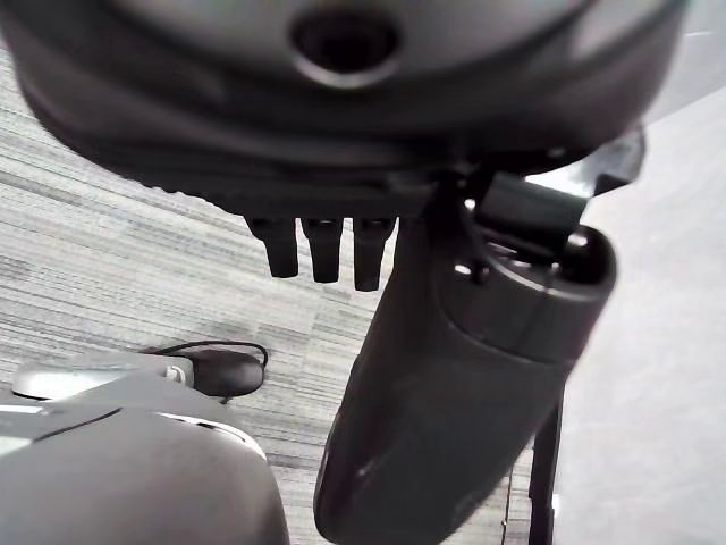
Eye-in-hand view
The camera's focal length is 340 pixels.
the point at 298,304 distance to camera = 641 millimetres
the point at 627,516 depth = 605 millimetres
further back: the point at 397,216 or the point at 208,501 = the point at 208,501
